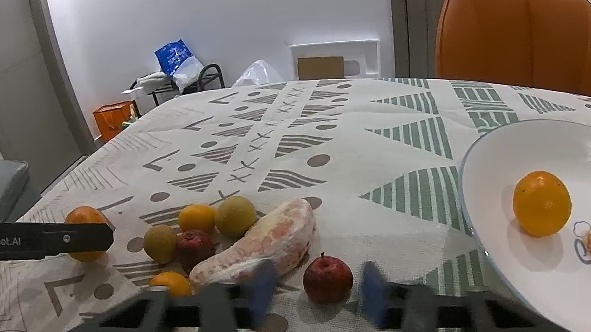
Looking at the picture, what's the actual width of the small red apple seen at (327, 279)?
-> 0.025 m.
Which is closer to where the photo was taken from, the white plate seen at (529, 147) or the small red apple seen at (327, 279)?
A: the white plate
B: the small red apple
-> B
